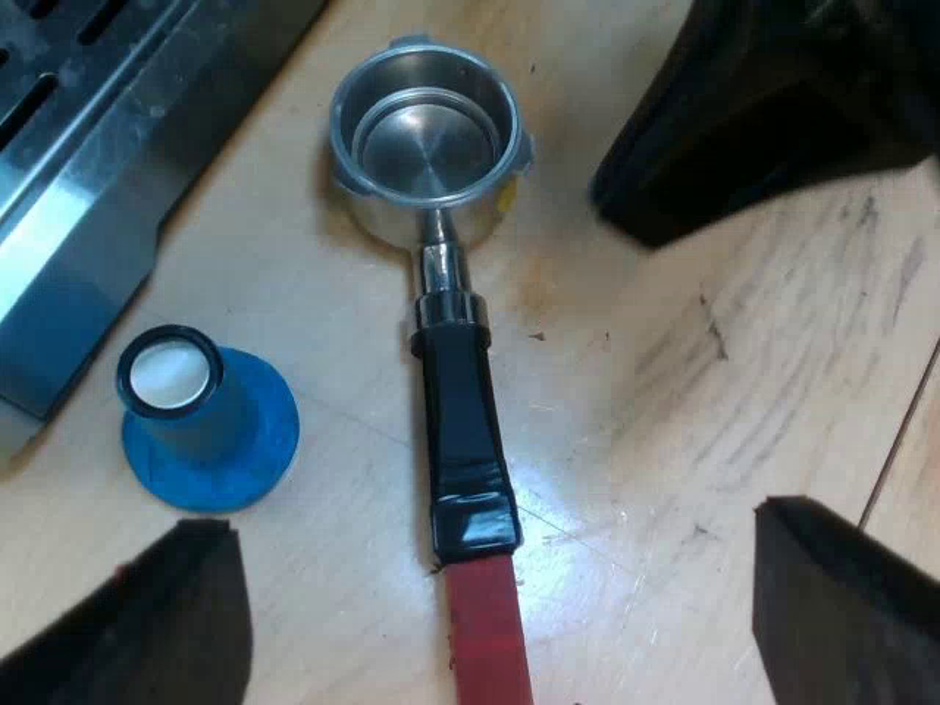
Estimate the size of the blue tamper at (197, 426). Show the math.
True size: about 4.9 cm
Opposite edges: (165, 500), (232, 348)
Size in pixels = sqrt((232 - 165)^2 + (500 - 348)^2) = 166 px
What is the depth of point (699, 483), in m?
0.291
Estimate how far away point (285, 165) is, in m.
0.305
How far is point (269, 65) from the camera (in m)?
0.289
